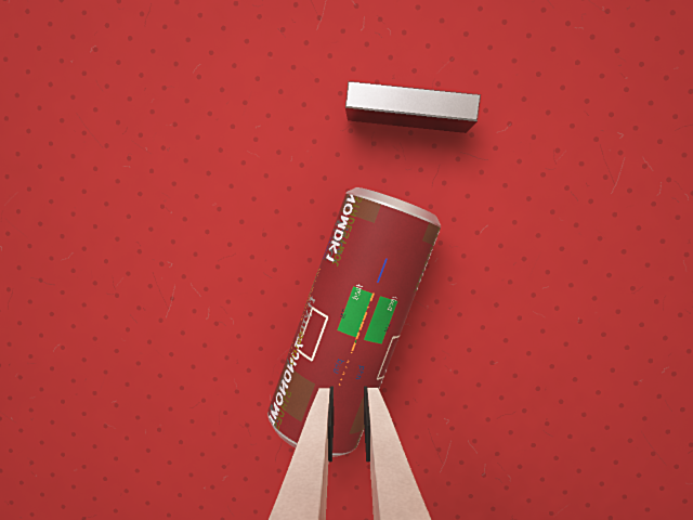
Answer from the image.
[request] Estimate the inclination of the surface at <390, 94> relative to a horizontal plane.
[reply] about 0°
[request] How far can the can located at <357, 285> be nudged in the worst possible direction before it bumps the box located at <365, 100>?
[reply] about 1.6 inches
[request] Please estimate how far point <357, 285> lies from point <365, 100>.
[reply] about 3.8 inches
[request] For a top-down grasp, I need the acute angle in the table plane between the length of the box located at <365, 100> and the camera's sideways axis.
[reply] about 7°
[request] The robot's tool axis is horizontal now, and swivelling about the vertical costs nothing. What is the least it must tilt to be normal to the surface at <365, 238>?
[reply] about 71°
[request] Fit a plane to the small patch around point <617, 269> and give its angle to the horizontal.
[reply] about 0°
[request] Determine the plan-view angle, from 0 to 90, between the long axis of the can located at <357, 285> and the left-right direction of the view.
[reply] about 70°
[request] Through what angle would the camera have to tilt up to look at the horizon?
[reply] about 85°
